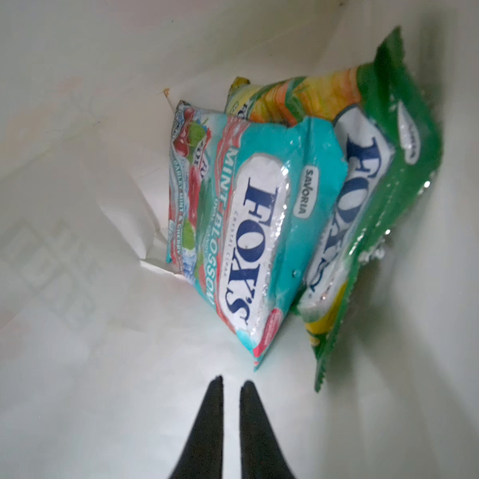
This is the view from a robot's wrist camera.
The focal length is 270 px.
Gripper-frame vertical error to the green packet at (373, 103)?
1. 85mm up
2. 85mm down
1.
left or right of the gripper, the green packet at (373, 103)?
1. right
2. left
1.
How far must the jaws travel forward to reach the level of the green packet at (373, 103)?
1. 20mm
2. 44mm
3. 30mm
2.
